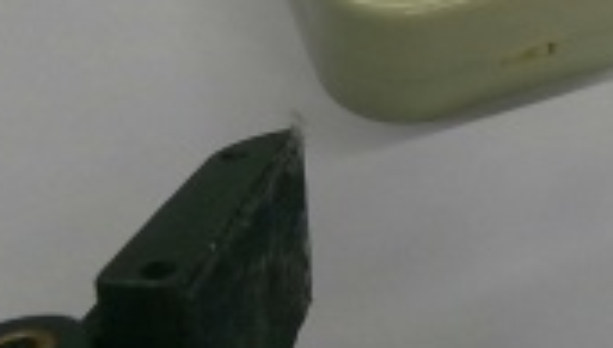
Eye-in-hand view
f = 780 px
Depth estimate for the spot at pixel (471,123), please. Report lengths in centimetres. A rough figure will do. The depth is 18 centimetres.
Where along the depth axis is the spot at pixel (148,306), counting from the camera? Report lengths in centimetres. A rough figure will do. 7 centimetres, roughly.
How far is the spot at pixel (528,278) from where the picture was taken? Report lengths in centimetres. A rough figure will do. 15 centimetres from the camera.
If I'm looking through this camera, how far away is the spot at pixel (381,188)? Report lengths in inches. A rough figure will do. It's roughly 7 inches from the lens.
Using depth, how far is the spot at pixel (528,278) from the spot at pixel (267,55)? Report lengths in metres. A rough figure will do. roughly 0.08 metres
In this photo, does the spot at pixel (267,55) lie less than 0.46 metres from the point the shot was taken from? yes
